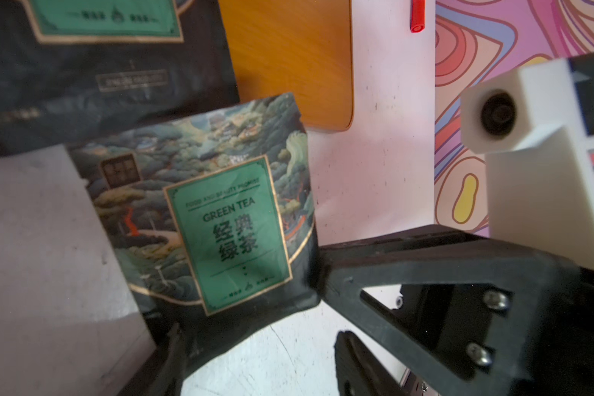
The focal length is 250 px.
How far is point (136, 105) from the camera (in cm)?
7.3
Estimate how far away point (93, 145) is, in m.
0.072
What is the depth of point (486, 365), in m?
0.097
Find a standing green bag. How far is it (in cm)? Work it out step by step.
Location: (229, 233)
Edges: (178, 119), (269, 323)
Size in pixels = sqrt((269 - 178)^2 + (323 - 119)^2) = 223 px
True size: about 8.3 cm
Distance from the camera = focal length * true size / size in pixels = 250 * 8.3 / 223 = 9.3 cm
